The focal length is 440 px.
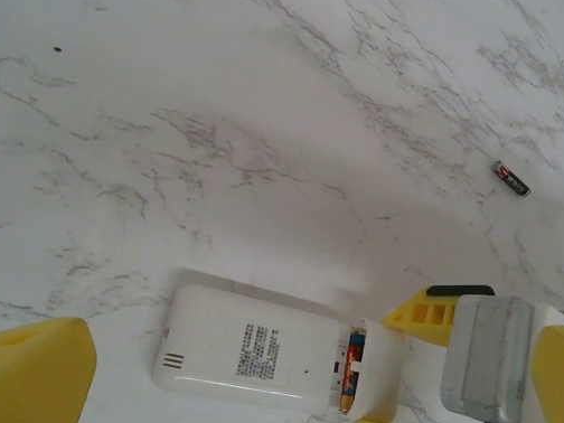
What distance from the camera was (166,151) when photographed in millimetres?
251

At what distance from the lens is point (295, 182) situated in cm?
28.3

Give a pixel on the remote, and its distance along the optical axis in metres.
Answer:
[248, 346], 0.228 metres

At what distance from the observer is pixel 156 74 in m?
0.259

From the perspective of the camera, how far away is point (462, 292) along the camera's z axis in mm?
218

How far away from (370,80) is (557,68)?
0.272 m

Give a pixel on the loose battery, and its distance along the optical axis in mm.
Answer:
(509, 178), 366 mm

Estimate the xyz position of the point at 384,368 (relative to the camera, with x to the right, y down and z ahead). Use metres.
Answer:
(0.059, 0.091, 0.251)

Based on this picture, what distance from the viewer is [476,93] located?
1.261 feet

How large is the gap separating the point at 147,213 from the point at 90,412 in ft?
0.324

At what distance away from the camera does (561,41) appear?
47.3cm

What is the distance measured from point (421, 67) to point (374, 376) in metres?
0.251

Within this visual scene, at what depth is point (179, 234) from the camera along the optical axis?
0.244 metres

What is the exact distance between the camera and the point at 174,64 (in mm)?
265

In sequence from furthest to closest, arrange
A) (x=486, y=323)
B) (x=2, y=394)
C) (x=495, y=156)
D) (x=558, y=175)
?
(x=558, y=175)
(x=495, y=156)
(x=486, y=323)
(x=2, y=394)

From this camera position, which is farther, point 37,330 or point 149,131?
point 149,131

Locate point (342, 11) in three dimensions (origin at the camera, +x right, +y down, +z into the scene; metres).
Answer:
(0.047, -0.155, 0.335)

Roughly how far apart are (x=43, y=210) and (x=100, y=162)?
1.43 inches

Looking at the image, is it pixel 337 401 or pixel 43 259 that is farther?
pixel 337 401
